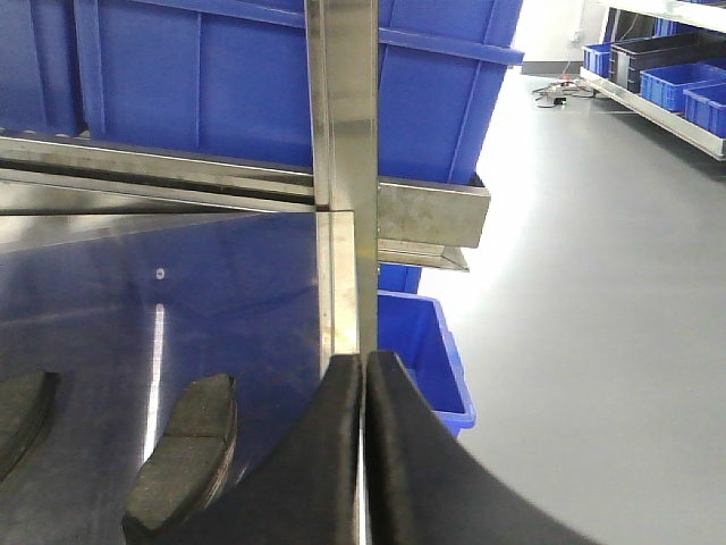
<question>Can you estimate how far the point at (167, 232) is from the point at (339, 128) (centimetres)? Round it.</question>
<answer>20 cm.</answer>
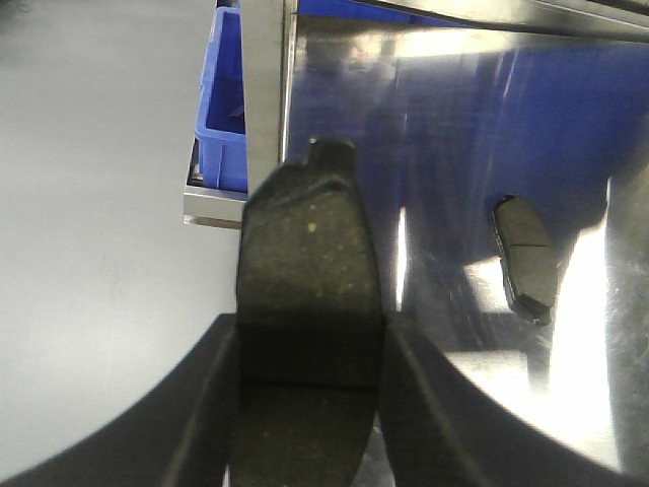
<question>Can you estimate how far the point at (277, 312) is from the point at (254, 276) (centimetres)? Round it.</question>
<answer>1 cm.</answer>
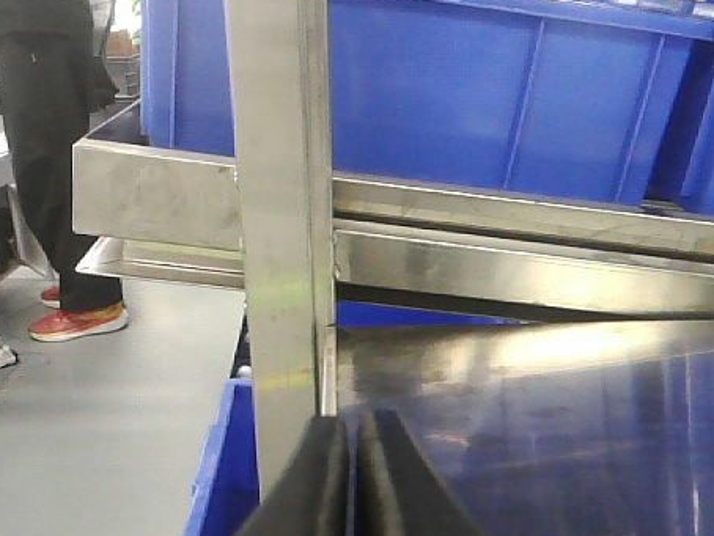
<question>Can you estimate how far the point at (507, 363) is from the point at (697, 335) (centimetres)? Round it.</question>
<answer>15 cm.</answer>
